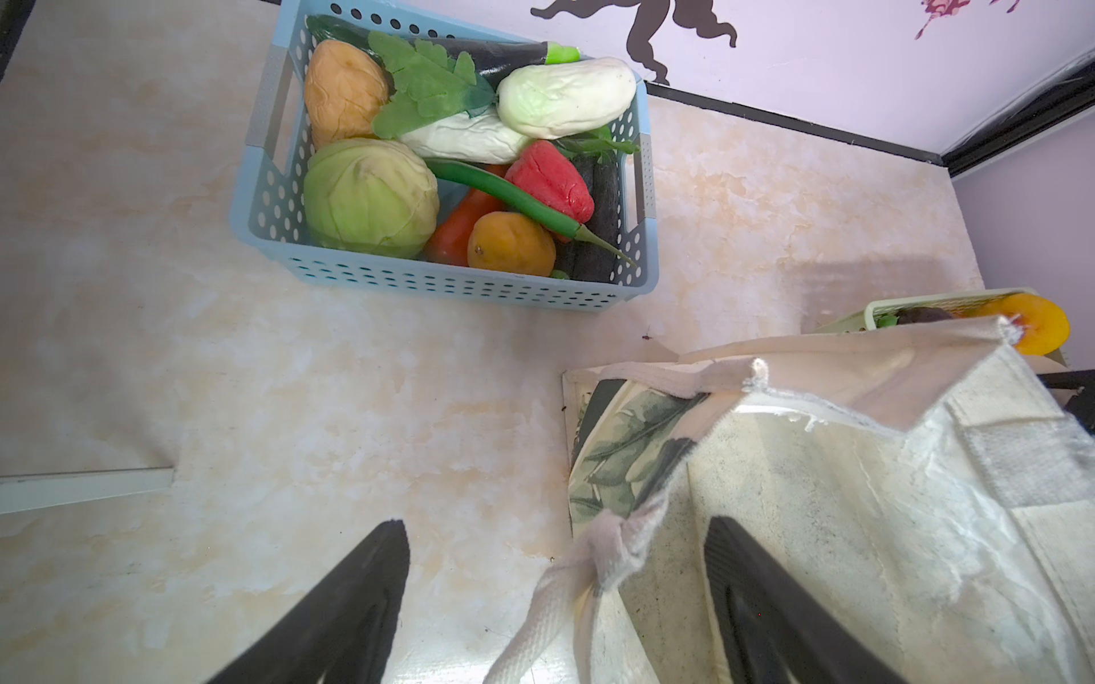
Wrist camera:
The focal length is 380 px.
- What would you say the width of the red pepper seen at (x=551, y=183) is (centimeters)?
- About 3.8 cm across.
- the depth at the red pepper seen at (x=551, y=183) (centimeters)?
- It's roughly 31.2 cm from the lens.
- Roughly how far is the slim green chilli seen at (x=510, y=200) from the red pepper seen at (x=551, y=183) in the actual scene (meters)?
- Approximately 0.036 m.
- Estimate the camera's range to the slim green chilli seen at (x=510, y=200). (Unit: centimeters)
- About 30.7 cm.
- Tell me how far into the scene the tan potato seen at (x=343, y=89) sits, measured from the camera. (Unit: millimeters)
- Around 285 mm.
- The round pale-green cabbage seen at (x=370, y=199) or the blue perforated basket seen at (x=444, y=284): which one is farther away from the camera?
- That's the blue perforated basket.
